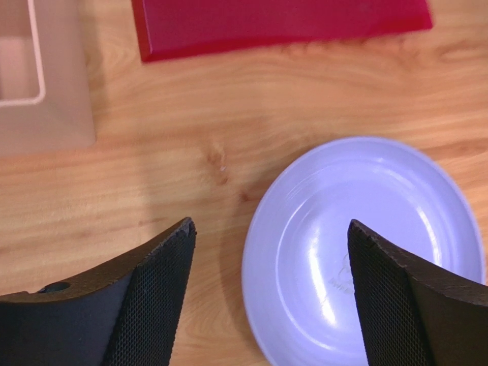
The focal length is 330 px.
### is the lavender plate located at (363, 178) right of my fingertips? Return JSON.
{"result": true}

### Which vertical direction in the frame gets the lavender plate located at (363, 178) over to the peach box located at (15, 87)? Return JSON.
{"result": "up"}

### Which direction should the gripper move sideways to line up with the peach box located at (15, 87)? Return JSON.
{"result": "left"}

